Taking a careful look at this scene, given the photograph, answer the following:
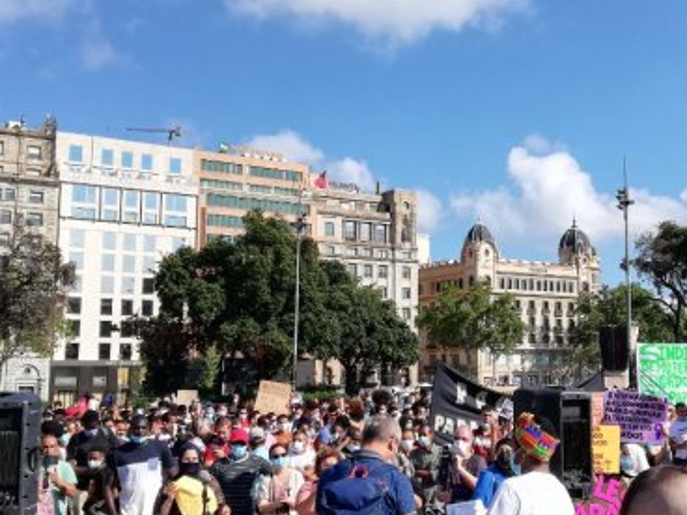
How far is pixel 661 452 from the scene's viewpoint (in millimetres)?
12125

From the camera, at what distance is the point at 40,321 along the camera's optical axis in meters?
53.3

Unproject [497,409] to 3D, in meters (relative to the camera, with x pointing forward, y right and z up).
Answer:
(16.33, 2.58, -2.56)

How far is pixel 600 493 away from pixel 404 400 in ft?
82.5

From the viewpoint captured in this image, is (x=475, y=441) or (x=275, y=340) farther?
(x=275, y=340)

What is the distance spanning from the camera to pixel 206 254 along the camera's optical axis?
208ft

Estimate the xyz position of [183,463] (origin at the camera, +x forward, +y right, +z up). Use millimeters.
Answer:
(10259, -1614, -2106)

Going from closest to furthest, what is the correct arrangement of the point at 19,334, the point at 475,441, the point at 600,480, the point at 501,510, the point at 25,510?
the point at 501,510
the point at 25,510
the point at 600,480
the point at 475,441
the point at 19,334

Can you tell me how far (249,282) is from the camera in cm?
6093

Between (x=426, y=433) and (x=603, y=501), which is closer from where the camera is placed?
(x=603, y=501)

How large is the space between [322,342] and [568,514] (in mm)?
58609

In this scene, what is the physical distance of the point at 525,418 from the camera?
6.08 meters

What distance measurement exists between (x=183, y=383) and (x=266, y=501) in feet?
189

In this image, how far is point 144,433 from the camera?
11.6m

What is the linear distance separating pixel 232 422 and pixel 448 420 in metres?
4.52

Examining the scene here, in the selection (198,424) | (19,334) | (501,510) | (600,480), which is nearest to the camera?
(501,510)

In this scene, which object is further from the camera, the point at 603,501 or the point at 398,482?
the point at 603,501

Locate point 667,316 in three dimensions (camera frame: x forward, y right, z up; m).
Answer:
(65.81, 22.28, -4.06)

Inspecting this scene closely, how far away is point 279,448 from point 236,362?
2022 inches

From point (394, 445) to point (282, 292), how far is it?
55.7 meters

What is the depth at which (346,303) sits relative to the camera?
221 ft

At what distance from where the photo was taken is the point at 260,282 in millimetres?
60697

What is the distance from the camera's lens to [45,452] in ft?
35.7
